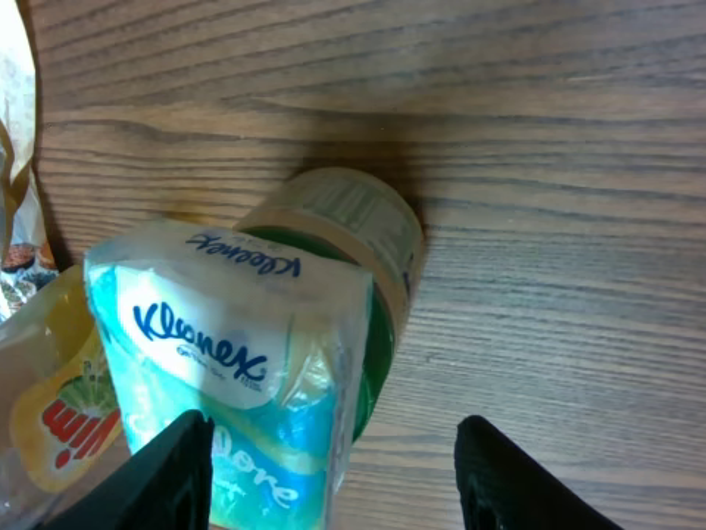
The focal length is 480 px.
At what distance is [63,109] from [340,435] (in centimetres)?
19.7

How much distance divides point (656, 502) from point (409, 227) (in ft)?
0.567

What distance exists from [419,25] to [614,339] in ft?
0.441

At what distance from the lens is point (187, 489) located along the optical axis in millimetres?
74

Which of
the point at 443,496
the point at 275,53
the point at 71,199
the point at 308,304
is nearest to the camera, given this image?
the point at 308,304

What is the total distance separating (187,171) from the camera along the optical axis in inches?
8.00

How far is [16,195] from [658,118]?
262 mm

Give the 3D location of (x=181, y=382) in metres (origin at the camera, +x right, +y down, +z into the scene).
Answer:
(-0.033, 0.023, 0.092)

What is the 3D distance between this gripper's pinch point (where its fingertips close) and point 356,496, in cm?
20.8

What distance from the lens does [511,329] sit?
0.636 ft

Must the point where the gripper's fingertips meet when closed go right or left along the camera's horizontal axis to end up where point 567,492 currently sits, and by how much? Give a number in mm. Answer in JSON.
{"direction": "right", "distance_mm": 31}

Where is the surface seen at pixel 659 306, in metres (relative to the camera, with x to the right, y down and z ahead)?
(0.110, 0.015, 0.172)

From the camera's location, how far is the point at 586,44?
0.141 m

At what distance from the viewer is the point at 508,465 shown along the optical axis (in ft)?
0.235

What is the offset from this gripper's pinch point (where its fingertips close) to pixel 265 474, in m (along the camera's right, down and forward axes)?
(-0.016, 0.007, 0.000)

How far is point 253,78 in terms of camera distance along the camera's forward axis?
0.574ft

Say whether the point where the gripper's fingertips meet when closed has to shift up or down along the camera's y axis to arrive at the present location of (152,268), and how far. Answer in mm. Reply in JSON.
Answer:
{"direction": "up", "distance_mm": 34}

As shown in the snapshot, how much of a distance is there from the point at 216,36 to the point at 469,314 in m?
0.144

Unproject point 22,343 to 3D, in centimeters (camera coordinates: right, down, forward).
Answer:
(-10.2, 2.4, 14.5)

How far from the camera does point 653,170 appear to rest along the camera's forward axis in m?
0.152

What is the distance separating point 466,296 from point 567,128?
73 mm

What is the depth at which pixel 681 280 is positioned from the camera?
0.165 m

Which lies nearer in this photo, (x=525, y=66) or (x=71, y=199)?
(x=525, y=66)

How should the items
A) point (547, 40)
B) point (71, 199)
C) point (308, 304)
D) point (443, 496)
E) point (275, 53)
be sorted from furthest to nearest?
point (443, 496) → point (71, 199) → point (275, 53) → point (547, 40) → point (308, 304)

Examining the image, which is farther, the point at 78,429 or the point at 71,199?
the point at 71,199

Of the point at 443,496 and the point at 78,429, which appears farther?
the point at 443,496

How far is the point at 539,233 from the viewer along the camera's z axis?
0.172m
